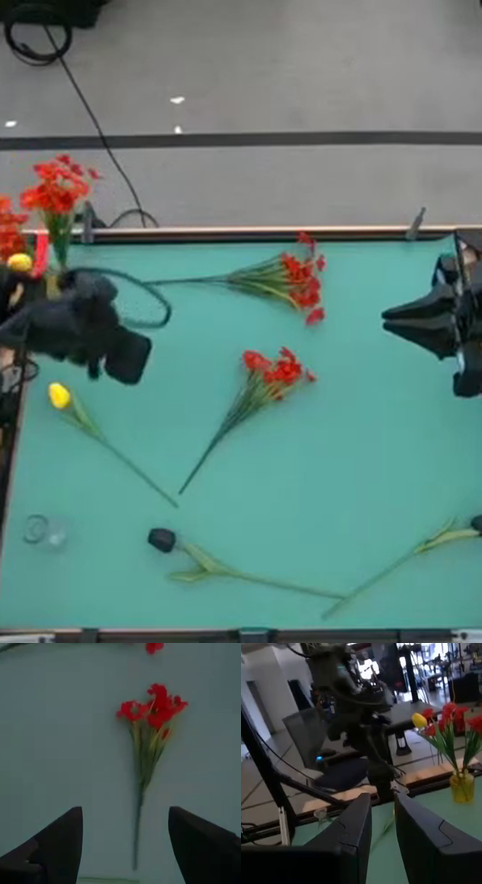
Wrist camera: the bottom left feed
Query: side-to-side offset of the red spray at pixel <151, 712> from fingertips
Say it as you would aloud.
Result: Right by seven centimetres
Query: how far away is the red spray at pixel <151, 712> from the camera in this shot
Say it as you would aloud.
Result: Forty-one centimetres
